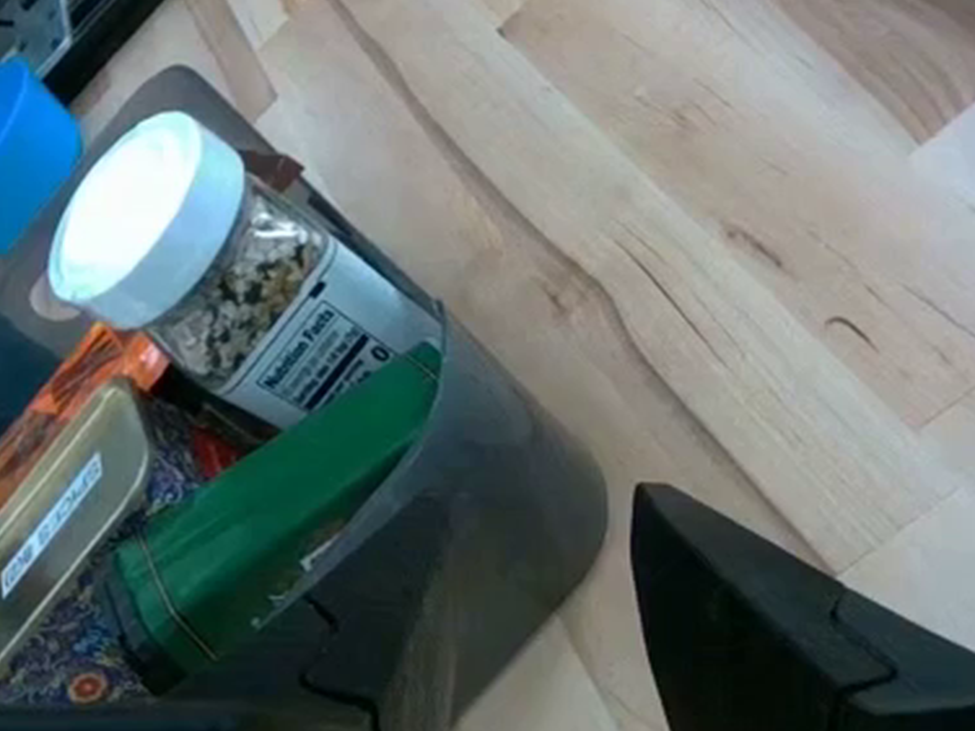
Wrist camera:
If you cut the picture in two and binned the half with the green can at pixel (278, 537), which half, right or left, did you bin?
Left
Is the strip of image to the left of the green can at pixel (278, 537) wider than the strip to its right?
No
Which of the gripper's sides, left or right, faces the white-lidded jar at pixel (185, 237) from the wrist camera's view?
Left
